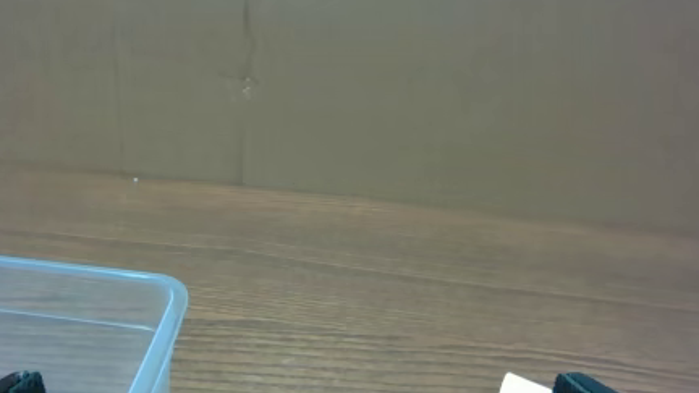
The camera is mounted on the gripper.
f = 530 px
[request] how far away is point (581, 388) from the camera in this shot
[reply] 0.088 m
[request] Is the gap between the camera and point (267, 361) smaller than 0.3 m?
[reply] no
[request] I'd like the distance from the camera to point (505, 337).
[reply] 0.425 m
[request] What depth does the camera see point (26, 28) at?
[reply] 0.544 m
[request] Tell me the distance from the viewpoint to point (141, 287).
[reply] 0.265 m
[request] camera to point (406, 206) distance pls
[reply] 0.631 m
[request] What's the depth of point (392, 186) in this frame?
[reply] 0.628 m
